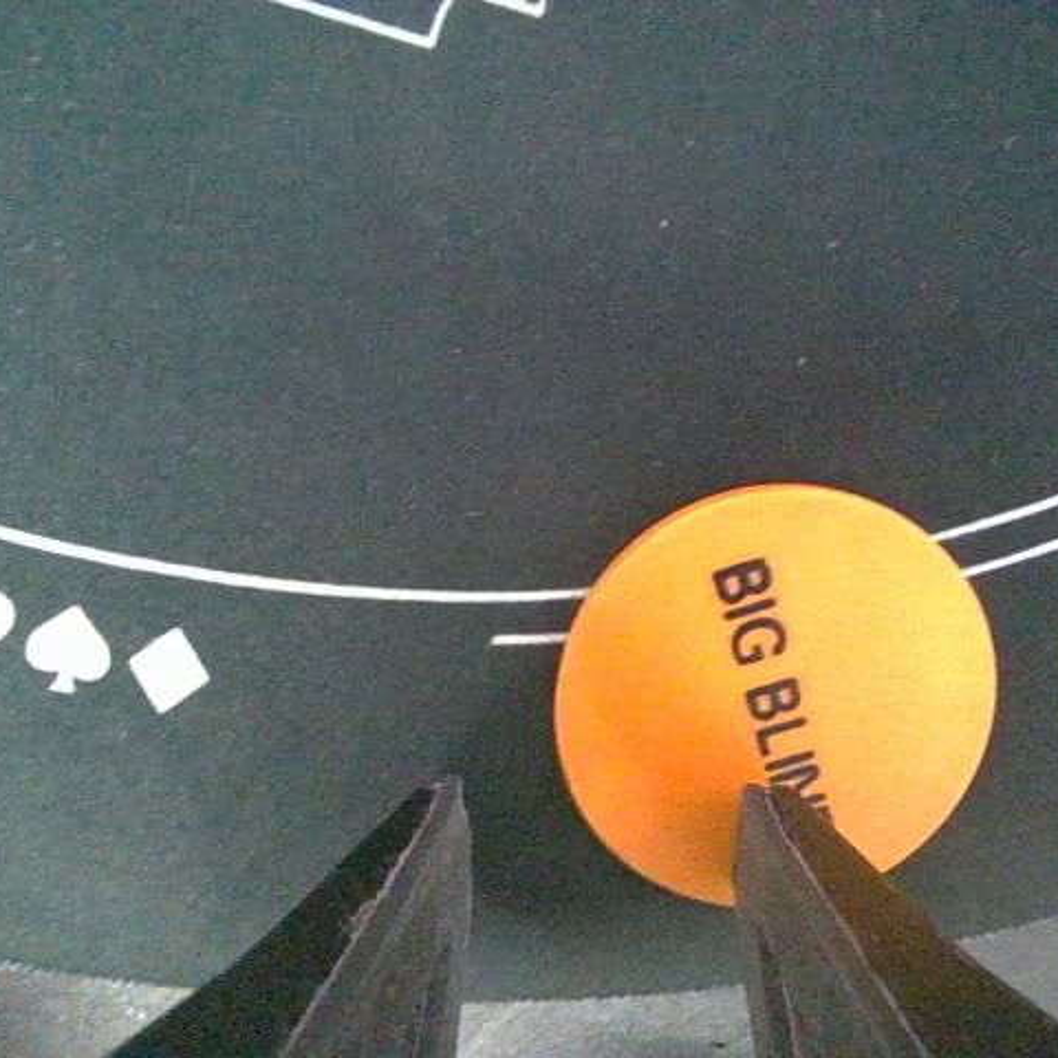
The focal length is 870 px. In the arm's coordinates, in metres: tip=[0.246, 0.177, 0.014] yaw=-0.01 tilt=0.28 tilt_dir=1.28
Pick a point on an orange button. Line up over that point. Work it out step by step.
Orange button: at (776, 688)
Where the gripper would land: (603, 826)
Offset right in the image ≈ 0.018 m
Offset up in the image ≈ 0.016 m
Image right, in the arm's axes = (cos(yaw), sin(yaw)) = (cos(-0.01), sin(-0.01)) = (1.000, -0.010)
Image up, in the arm's axes = (-sin(yaw), cos(yaw)) = (0.010, 1.000)
Move = offset right * image right + offset up * image up = 0.018 * (1.000, -0.010) + 0.016 * (0.010, 1.000) = (0.018, 0.016) m
Goal = tip + move = (0.246, 0.177) + (0.018, 0.016) = (0.264, 0.193) m
Distance to move = sqrt(0.018^2 + 0.016^2) = 0.024 m
Lined up already (within 0.02 m)? 0.024 >= 0.02, so no
